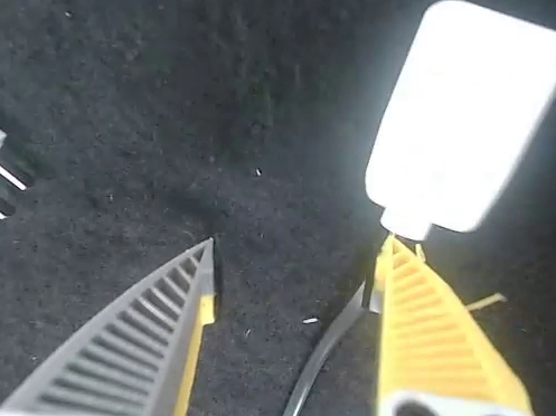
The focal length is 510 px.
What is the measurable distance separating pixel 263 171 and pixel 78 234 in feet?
0.212

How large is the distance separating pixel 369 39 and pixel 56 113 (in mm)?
95

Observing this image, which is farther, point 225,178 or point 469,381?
point 225,178

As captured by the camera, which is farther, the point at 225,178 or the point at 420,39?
the point at 225,178

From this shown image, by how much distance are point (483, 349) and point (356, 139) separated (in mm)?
69

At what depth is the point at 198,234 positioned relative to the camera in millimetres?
158

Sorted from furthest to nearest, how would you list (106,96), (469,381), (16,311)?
1. (16,311)
2. (106,96)
3. (469,381)

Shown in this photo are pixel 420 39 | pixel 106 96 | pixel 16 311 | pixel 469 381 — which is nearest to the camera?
pixel 469 381

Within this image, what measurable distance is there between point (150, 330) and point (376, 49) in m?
0.091

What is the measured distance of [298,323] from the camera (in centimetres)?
16.3

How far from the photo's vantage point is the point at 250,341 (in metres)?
0.167

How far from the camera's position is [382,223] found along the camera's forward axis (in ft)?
0.480

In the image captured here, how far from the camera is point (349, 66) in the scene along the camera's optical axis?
0.137 m

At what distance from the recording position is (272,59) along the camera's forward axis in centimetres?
13.9

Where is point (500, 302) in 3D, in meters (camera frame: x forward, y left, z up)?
(0.151, -0.065, -0.027)

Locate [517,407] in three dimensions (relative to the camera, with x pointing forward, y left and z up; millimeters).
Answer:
(77, -35, -29)

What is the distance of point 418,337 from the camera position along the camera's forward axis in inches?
3.73

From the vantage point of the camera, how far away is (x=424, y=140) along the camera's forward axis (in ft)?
0.441

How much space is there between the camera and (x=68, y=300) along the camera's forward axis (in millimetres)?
173

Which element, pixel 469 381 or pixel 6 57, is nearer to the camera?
pixel 469 381

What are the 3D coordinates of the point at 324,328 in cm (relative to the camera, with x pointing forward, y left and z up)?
(16.2, -1.5, -3.7)

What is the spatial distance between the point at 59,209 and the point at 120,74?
1.92 inches

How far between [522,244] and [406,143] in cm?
4.4
